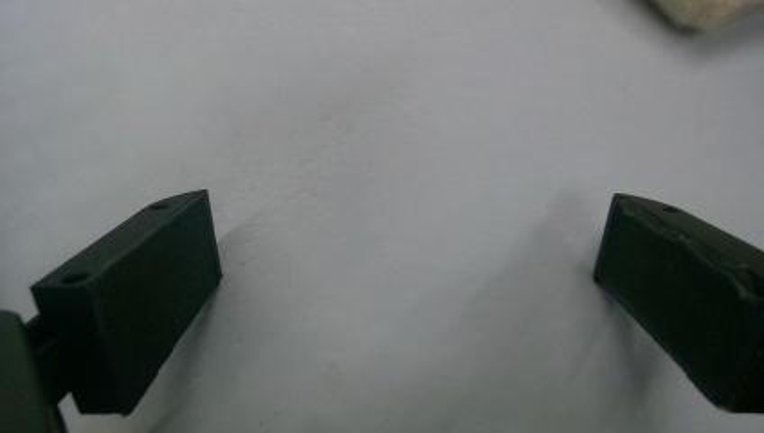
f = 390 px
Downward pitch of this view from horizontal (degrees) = 66
